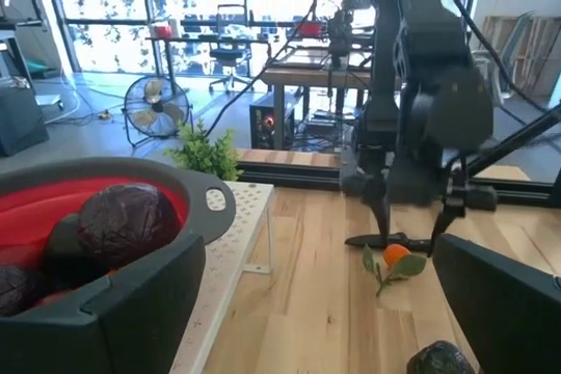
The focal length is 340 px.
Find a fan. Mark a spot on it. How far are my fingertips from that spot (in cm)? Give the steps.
Where the fingertips would meet: pixel (326, 249), depth ≈ 11.0 cm
Fan: pixel (158, 108), depth ≈ 300.3 cm
Forward = object depth - fingertip depth = 300.3 - 11.0 = 289.3 cm
Right of the fingertips ≈ -123.5 cm
Down from the fingertips ≈ -75.1 cm
Distance = sqrt(forward^2 + right^2 + down^2) = sqrt(289.3^2 + (-123.5)^2 + (-75.1)^2) = 323.4 cm
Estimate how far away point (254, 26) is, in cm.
405.5
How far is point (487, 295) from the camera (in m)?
0.082
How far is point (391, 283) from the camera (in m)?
0.460
